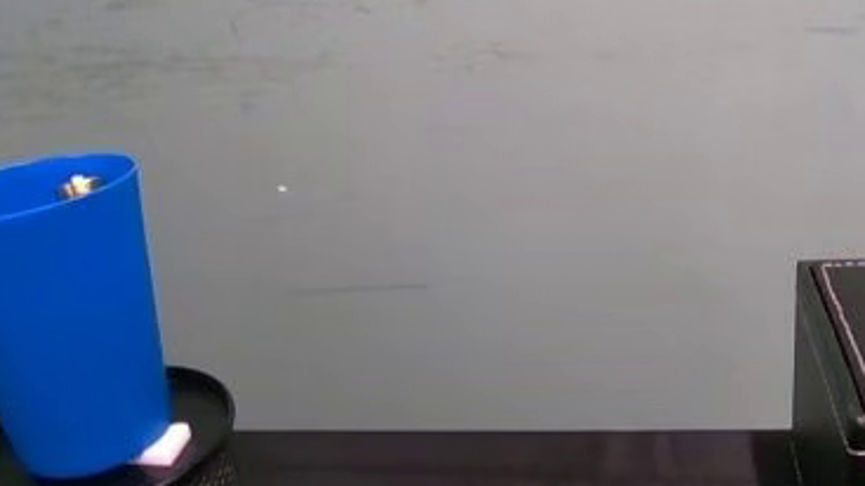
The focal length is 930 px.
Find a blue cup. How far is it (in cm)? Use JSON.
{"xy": [34, 272], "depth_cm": 23.1}
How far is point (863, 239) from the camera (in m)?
0.708
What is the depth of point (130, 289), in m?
0.253
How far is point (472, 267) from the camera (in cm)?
75.7
